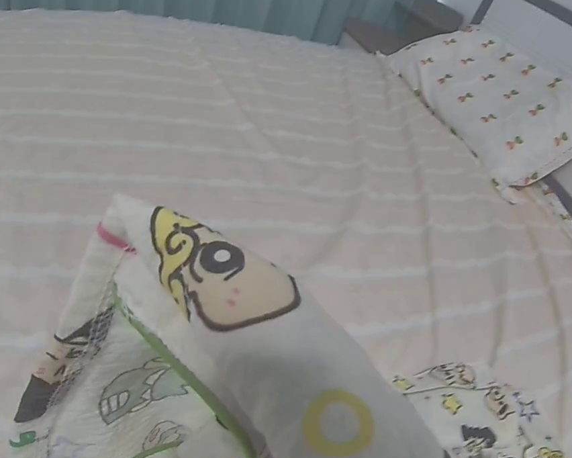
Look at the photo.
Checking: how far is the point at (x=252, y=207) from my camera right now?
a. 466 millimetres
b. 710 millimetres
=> a. 466 millimetres
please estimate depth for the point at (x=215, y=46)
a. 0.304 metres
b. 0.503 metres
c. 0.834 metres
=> c. 0.834 metres
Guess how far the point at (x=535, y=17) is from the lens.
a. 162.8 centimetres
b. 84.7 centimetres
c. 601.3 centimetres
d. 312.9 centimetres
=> b. 84.7 centimetres
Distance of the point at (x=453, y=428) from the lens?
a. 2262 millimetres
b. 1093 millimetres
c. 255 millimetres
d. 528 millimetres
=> c. 255 millimetres
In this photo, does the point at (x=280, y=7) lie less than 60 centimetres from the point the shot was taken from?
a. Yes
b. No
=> b. No
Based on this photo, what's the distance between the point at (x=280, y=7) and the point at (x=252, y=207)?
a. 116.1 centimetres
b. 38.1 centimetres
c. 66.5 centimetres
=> a. 116.1 centimetres
